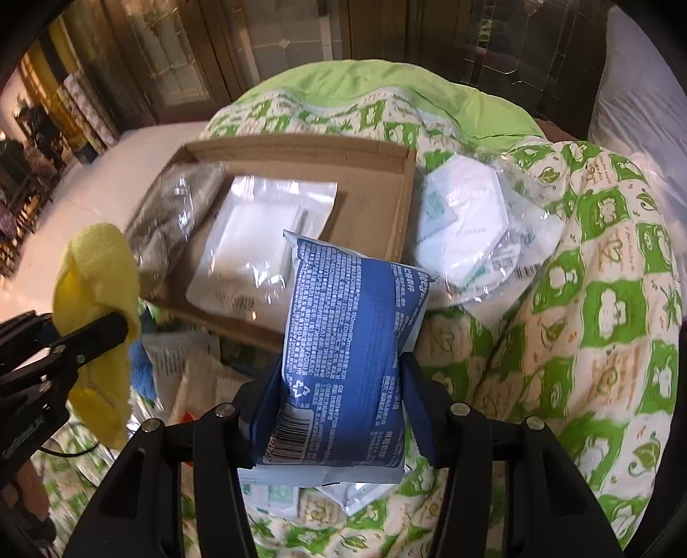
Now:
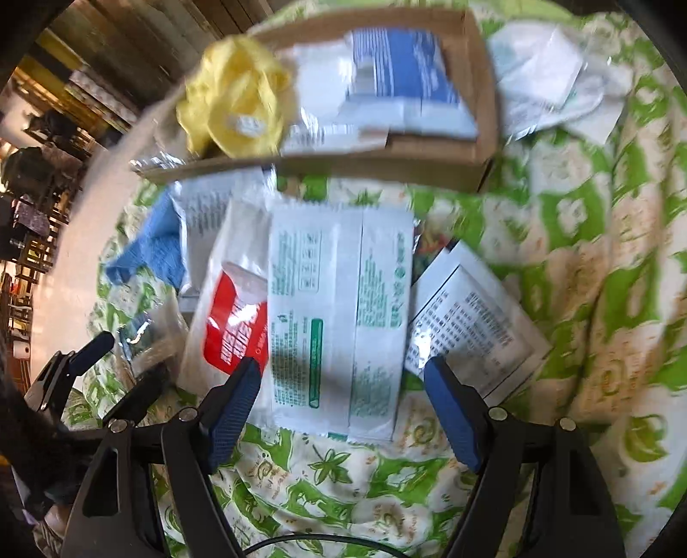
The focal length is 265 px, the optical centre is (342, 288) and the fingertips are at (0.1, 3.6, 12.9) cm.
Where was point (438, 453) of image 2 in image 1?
[330, 525]
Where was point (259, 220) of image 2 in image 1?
[207, 381]
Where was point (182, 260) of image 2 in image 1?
[154, 386]
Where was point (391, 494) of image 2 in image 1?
[302, 545]
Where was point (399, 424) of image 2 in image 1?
[302, 508]
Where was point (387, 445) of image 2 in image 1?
[294, 519]
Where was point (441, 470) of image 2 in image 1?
[332, 535]
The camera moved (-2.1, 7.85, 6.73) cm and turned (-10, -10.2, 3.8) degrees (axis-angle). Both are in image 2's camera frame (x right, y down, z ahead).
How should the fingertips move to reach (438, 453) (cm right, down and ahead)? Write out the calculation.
Same point in image 1: (330, 525)
Lens distortion: too large to triangulate
Depth ≈ 11.7 cm
Right of the camera ≈ 5.2 cm
Down from the camera ≈ 9.0 cm
From the fingertips = (right, down, depth) - fingertips = (5.2, 9.0, 11.7) - (0.1, 3.6, 12.9) = (5.1, 5.4, -1.2) cm
Is that point where the fingertips would close? no
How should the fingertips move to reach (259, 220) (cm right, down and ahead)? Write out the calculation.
Same point in image 1: (207, 381)
Lens distortion: too large to triangulate
Depth ≈ 13.1 cm
Right of the camera ≈ -4.3 cm
Down from the camera ≈ -3.6 cm
From the fingertips = (right, down, depth) - fingertips = (-4.3, -3.6, 13.1) - (0.1, 3.6, 12.9) = (-4.4, -7.2, 0.2) cm
Is that point where the fingertips would close? no
